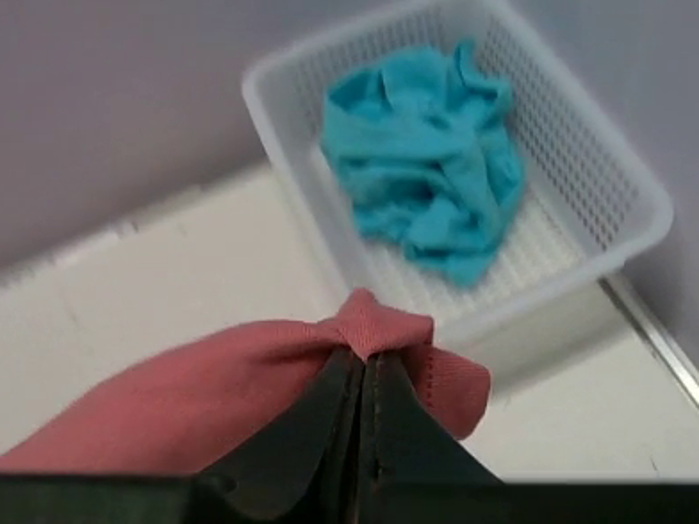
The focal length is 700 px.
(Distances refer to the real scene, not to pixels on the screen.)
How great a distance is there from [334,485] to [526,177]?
0.635 metres

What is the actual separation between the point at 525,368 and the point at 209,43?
0.398 m

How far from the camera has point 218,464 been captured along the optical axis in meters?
0.085

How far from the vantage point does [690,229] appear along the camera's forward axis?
52.1 cm

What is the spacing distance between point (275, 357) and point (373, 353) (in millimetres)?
25

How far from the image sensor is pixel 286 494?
7.1 centimetres

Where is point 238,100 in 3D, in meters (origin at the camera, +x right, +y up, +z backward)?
(-0.108, 0.158, -0.699)

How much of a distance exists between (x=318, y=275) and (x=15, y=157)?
0.958 ft

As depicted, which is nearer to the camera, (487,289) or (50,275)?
(487,289)

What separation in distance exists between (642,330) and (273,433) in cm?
55.9

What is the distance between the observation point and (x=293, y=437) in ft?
0.302

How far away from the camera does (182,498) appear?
0.034m

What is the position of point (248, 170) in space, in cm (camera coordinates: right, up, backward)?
(-10.6, 9.7, -75.5)

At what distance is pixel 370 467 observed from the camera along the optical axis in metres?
0.081

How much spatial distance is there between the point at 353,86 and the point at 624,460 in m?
0.405

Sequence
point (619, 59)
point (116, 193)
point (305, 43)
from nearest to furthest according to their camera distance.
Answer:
1. point (619, 59)
2. point (305, 43)
3. point (116, 193)

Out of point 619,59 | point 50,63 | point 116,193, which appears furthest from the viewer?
point 116,193

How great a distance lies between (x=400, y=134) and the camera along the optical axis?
60.5 centimetres

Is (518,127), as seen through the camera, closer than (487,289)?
No

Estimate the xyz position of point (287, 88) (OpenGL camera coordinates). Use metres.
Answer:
(-0.058, 0.166, -0.680)

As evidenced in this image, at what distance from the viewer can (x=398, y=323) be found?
143 millimetres

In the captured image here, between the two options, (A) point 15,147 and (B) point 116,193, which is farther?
(B) point 116,193

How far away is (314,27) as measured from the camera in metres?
0.668
